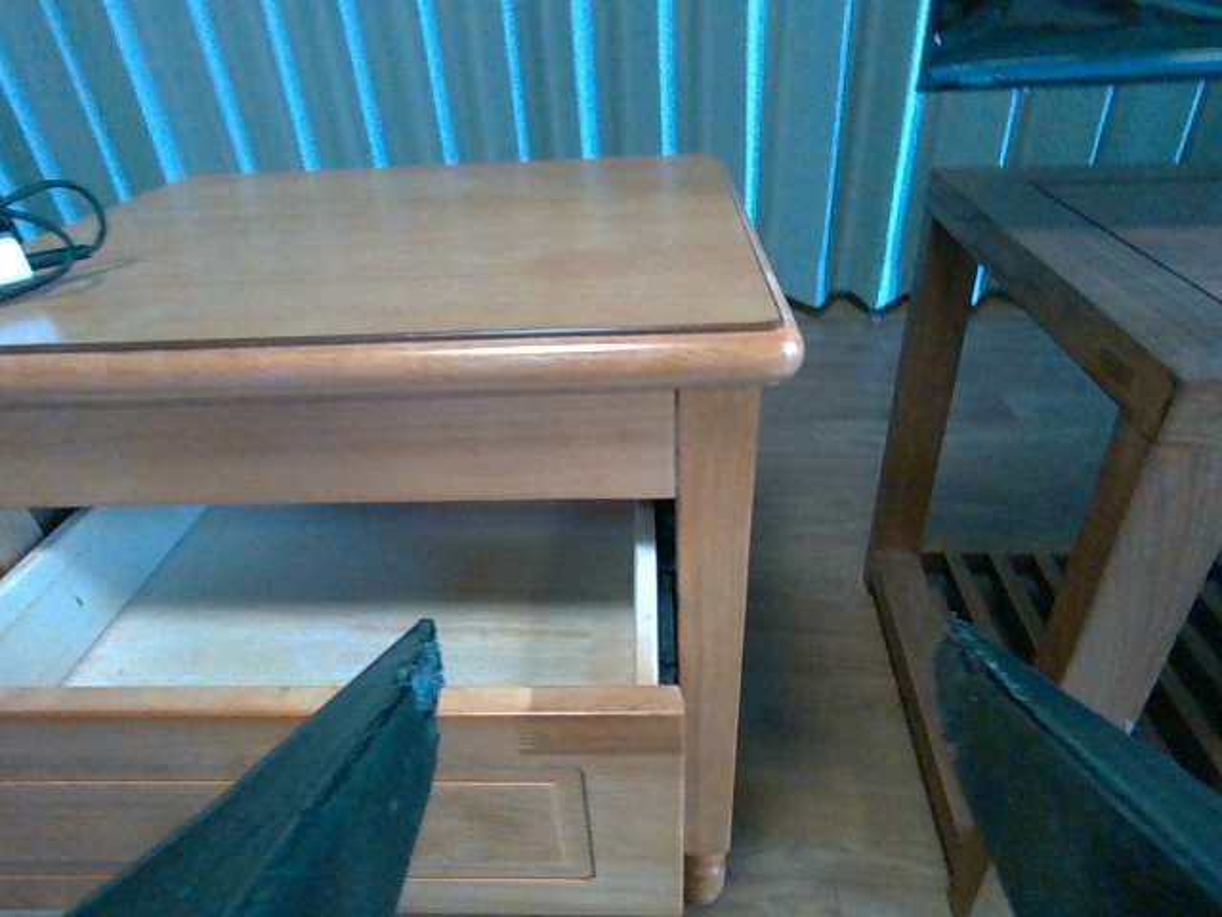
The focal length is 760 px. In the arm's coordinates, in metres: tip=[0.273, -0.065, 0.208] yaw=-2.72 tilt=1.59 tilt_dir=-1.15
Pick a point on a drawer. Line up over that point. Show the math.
Drawer: at (512, 803)
Spot straight below the gripper: (678, 863)
Error right in the image ~ -0.060 m
Error up in the image ~ 0.123 m
Image right, in the arm's axes = (cos(yaw), sin(yaw)) = (cos(-2.72), sin(-2.72)) = (-0.912, -0.409)
Image up, in the arm's axes = (-sin(yaw), cos(yaw)) = (0.409, -0.912)
Move = error right * image right + error up * image up = -0.060 * (-0.912, -0.409) + 0.123 * (0.409, -0.912) = (0.105, -0.088) m
Goal = tip + move = (0.273, -0.065) + (0.105, -0.088) = (0.378, -0.153) m
Distance to move = sqrt(0.105**2 + (-0.088)**2) = 0.137 m
Lined up before the move (within 0.02 m)? 0.137 >= 0.02, so no
